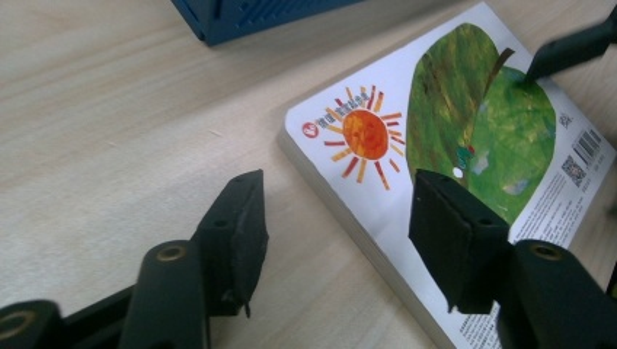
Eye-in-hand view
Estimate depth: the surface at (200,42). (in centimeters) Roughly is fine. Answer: 13
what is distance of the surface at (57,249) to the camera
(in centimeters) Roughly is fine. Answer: 9
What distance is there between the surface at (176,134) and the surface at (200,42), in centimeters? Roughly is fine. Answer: 4
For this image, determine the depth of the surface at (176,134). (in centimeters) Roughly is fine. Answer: 11
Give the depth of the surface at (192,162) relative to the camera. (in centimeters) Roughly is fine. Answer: 11
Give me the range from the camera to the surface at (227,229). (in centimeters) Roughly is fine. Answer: 7
